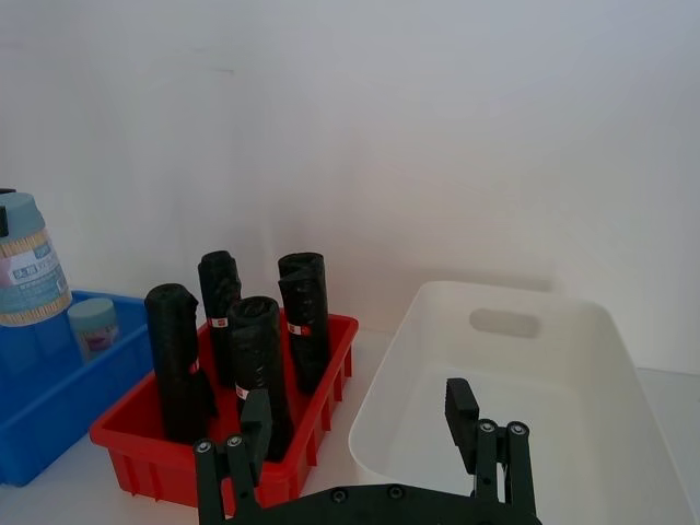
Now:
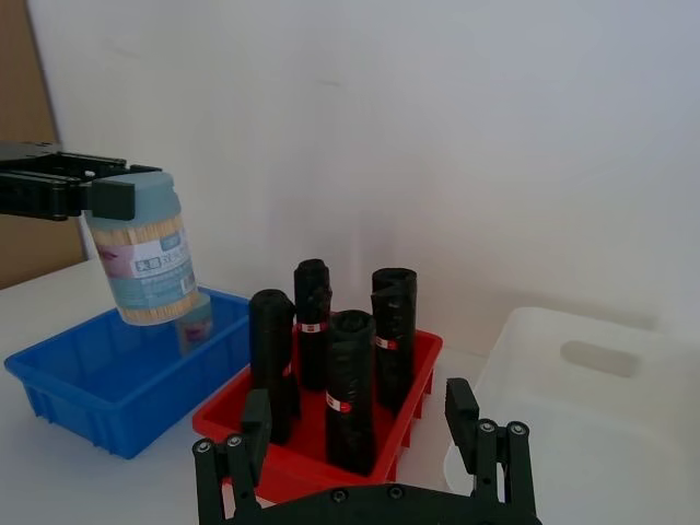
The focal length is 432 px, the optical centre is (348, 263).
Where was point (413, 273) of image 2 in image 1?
[320, 256]
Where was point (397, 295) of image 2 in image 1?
[304, 279]
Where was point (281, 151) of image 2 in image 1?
[181, 143]
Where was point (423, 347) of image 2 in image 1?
[338, 330]
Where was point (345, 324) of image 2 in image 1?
[246, 310]
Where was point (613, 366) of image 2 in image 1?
[515, 330]
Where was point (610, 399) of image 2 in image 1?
[516, 361]
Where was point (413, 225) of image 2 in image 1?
[323, 211]
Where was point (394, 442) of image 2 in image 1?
[307, 426]
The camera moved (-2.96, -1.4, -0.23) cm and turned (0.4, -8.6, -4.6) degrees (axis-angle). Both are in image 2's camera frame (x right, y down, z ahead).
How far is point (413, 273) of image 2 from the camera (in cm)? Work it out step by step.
Same point in image 1: (320, 256)
Lens distortion: small
With the camera's turn undone = (320, 256) rotated by (-0.4, 8.6, 4.6) degrees = (385, 259)
Parallax in x = 385 − 413 = -28 px
Pixels from centre = 385 − 348 = 37 px
Depth = (focal length × move right − pixels from centre × move ahead) / parallax = (432 × (-2.96) − 37 × (-0.23)) / (-28) = (-1278.72 − (-8.51)) / (-28) = -1270.21 / (-28) = 45.4 cm
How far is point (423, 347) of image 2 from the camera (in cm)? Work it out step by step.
Same point in image 1: (338, 330)
Lens distortion: small
With the camera's turn undone = (338, 330) rotated by (-0.4, 8.6, 4.6) degrees = (398, 335)
Parallax in x = 398 − 423 = -25 px
Pixels from centre = 398 − 348 = 50 px
Depth = (focal length × move right − pixels from centre × move ahead) / parallax = (432 × (-2.96) − 50 × (-0.23)) / (-25) = (-1278.72 − (-11.5)) / (-25) = -1267.22 / (-25) = 50.7 cm
